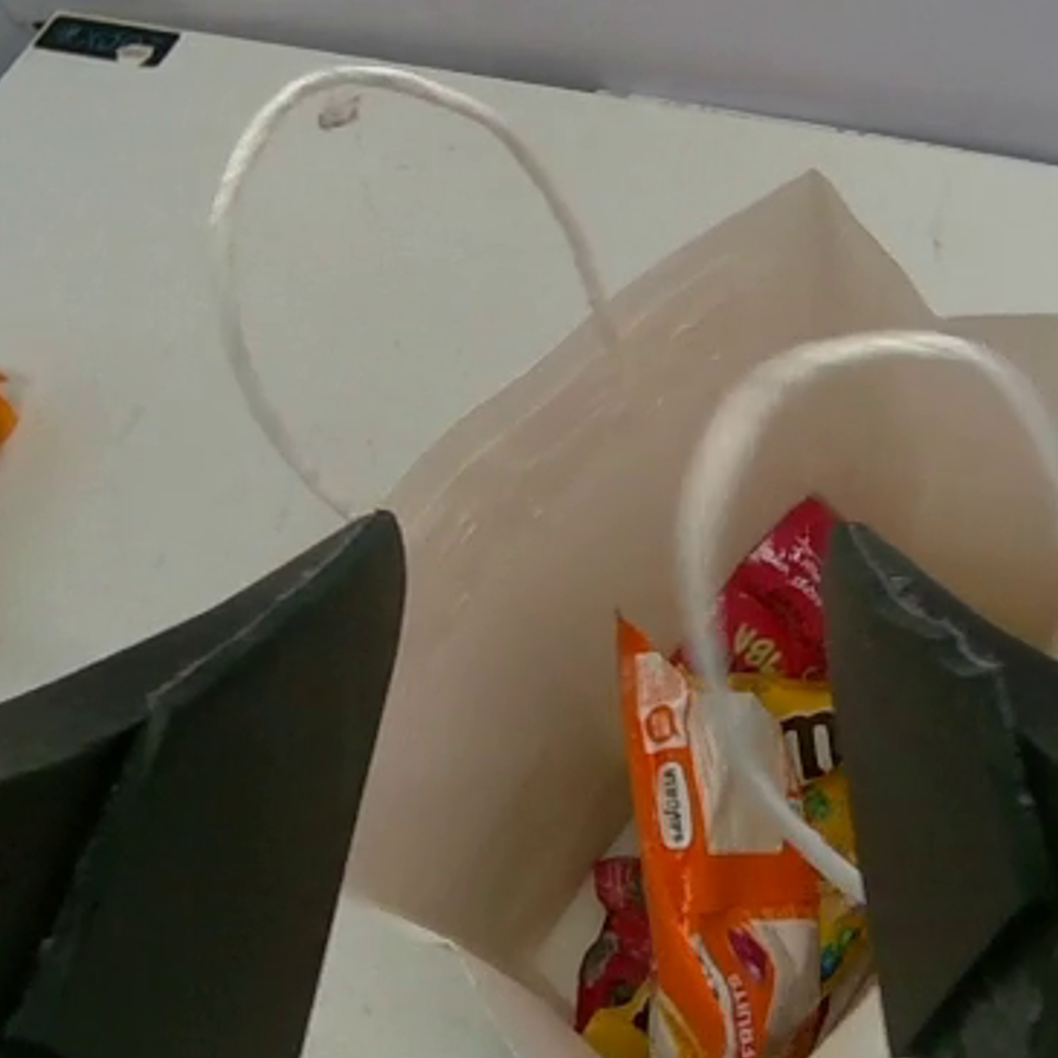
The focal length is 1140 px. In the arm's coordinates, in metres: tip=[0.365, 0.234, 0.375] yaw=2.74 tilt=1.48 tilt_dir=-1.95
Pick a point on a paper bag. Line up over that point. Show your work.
Paper bag: pixel (537, 514)
Going straight down, the gripper lands at: (746, 879)
Gap right in the image ≈ -0.048 m
Gap up in the image ≈ 0.079 m
Image right, in the arm's axes = (cos(yaw), sin(yaw)) = (cos(2.74), sin(2.74)) = (-0.920, 0.391)
Image up, in the arm's axes = (-sin(yaw), cos(yaw)) = (-0.391, -0.920)
Move = gap right × image right + gap up × image up = -0.048 × (-0.920, 0.391) + 0.079 × (-0.391, -0.920) = (0.013, -0.091) m
Goal = tip + move = (0.365, 0.234) + (0.013, -0.091) = (0.378, 0.143) m
Distance to move = √(0.013² + (-0.091)²) = 0.092 m
Lined up before the move (within 0.02 m)? 0.092 ≥ 0.02, so no
